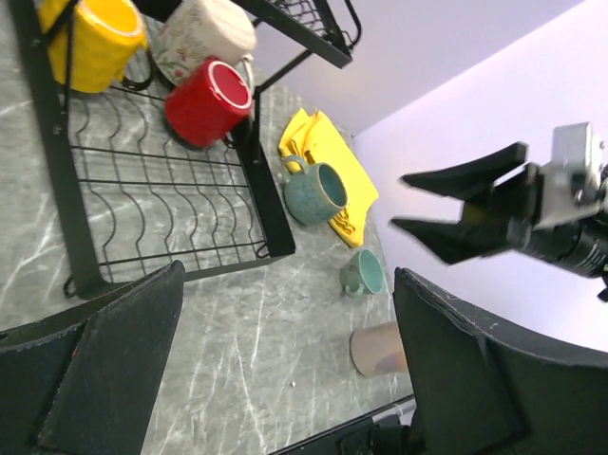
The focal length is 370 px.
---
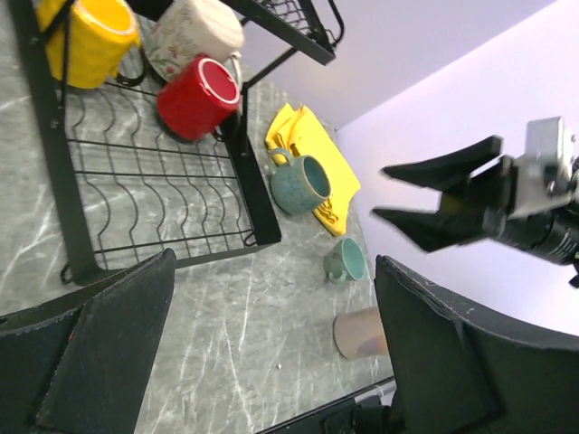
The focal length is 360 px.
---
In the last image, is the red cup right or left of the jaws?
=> Left.
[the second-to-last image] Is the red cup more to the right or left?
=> Left.
